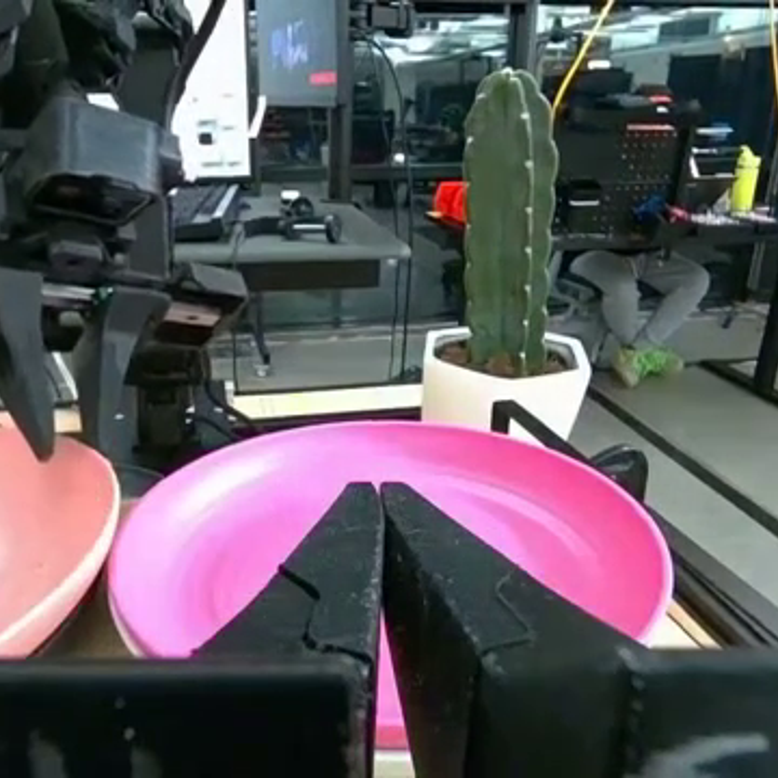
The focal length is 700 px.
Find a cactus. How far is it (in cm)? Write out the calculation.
Position in the image: (511, 150)
Opposite edges: (467, 222), (550, 222)
Apparent size = 550 - 467 = 83 px
Real size ≈ 6.0 cm
Distance from the camera = focal length * real size / apparent size = 700 * 6.0 / 83 = 50.6 cm
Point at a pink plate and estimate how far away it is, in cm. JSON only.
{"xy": [219, 526], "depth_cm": 28.9}
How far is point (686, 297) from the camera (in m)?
3.06
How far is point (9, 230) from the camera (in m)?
0.30
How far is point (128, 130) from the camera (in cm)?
29.4
